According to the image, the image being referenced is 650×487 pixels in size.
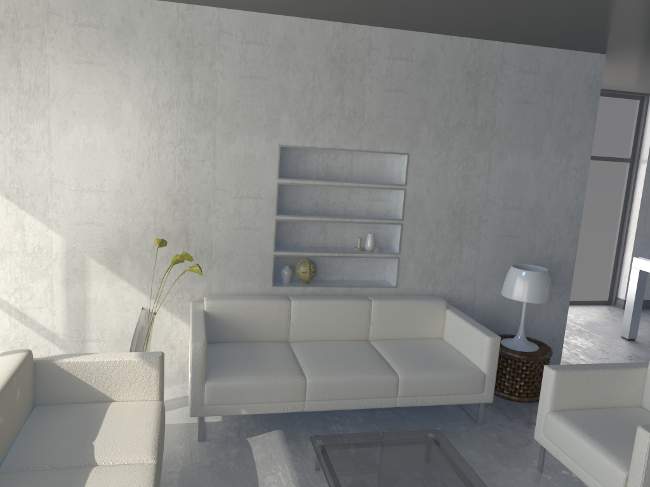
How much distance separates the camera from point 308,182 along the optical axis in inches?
153

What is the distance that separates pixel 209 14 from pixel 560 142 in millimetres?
2703

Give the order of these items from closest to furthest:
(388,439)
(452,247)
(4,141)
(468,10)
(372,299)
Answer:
(388,439), (468,10), (4,141), (372,299), (452,247)

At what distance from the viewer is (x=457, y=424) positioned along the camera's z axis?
358cm

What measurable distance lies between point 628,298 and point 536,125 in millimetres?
2380

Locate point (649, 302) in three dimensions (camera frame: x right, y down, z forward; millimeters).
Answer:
(3893, 713, 6763)

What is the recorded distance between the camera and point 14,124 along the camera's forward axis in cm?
340

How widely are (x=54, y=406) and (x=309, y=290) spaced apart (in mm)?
1832

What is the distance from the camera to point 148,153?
3.61 meters

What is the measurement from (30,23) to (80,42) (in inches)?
11.1

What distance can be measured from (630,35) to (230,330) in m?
3.16

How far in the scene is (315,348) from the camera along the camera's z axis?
12.1ft

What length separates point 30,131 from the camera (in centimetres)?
343

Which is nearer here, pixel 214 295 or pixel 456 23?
pixel 456 23

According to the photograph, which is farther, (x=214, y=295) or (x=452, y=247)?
(x=452, y=247)

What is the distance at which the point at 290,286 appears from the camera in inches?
157

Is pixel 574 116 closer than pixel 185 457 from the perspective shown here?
No

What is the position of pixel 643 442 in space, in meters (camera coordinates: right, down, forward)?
(1.35, 0.85, 2.39)

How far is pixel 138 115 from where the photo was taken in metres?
3.55

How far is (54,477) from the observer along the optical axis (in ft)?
7.06

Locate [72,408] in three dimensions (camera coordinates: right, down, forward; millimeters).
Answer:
(-1206, 789, 2685)

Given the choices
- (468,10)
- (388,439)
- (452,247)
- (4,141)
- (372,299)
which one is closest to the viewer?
(388,439)

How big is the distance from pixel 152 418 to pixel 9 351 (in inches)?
28.9
